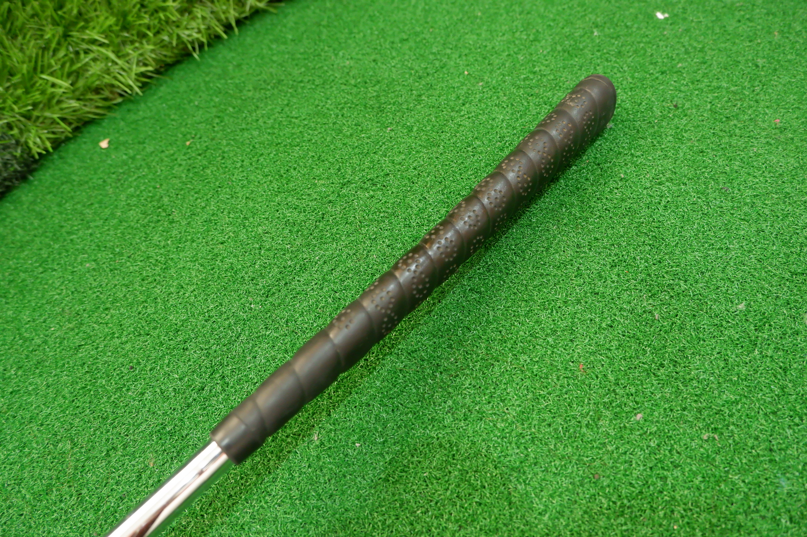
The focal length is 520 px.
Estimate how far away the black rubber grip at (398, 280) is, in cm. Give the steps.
Endpoints: (225, 451), (612, 87)
Actual span: about 26.3 cm
Apparent span = sqrt((612 - 225)^2 + (451 - 87)^2) = 531 px
Depth = focal length * actual span / apparent span = 520 * 26.3 / 531 = 25.8 cm
